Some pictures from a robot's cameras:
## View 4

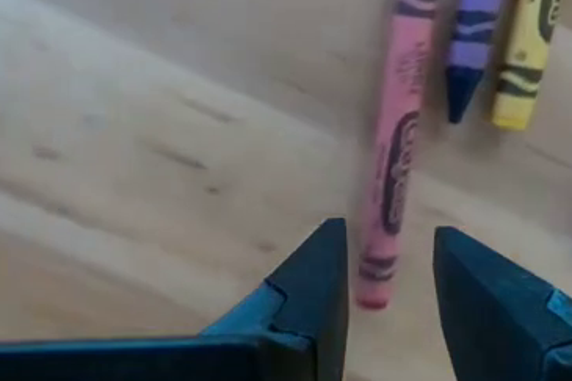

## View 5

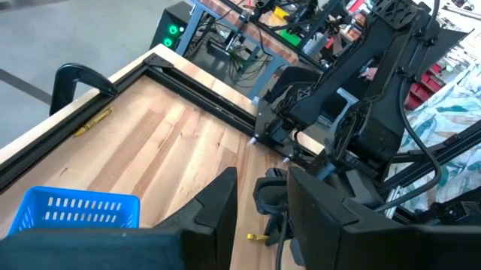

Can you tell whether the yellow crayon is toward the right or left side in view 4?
right

